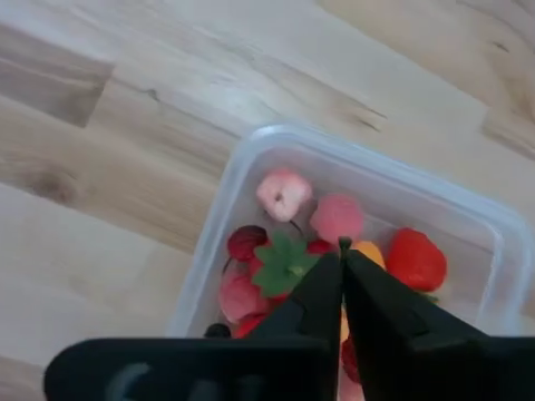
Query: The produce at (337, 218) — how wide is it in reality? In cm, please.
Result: 3.0cm
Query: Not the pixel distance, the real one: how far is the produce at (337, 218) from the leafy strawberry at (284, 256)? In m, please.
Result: 0.037m
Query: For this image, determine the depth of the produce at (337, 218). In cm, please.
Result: 20.5cm
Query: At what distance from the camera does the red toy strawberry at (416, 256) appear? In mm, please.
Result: 215mm
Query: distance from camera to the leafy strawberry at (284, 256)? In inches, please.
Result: 7.6in
